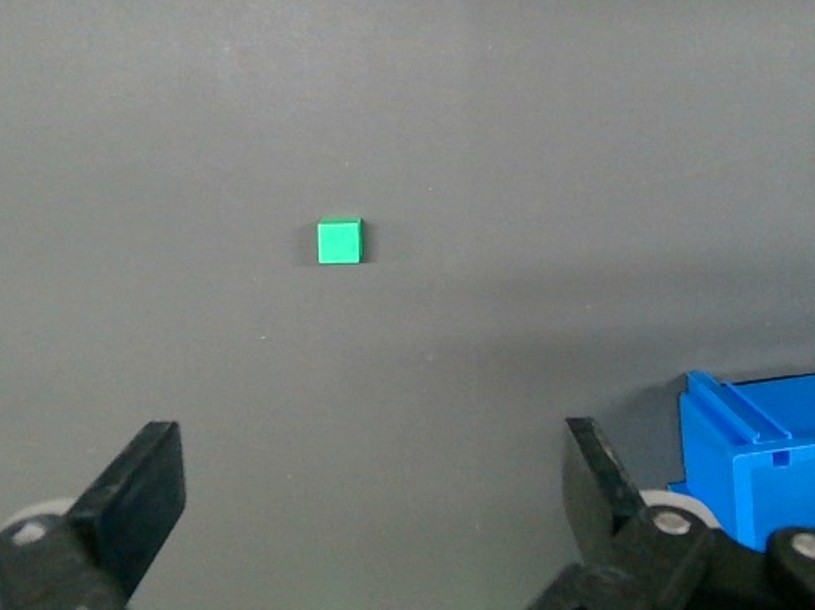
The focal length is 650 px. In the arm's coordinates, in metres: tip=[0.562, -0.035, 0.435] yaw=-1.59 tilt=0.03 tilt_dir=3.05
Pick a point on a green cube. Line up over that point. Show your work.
Green cube: at (337, 232)
Spot straight below the gripper: (406, 227)
Error right in the image ≈ -0.059 m
Error up in the image ≈ 0.002 m
Image right, in the arm's axes = (cos(yaw), sin(yaw)) = (cos(-1.59), sin(-1.59)) = (-0.019, -1.000)
Image up, in the arm's axes = (-sin(yaw), cos(yaw)) = (1.000, -0.019)
Move = error right × image right + error up × image up = -0.059 × (-0.019, -1.000) + 0.002 × (1.000, -0.019) = (0.003, 0.059) m
Goal = tip + move = (0.562, -0.035) + (0.003, 0.059) = (0.565, 0.024) m
Length of the move = √(0.003² + 0.059²) = 0.059 m
Lined up before moving (within 0.02 m)? 0.059 ≥ 0.02, so no
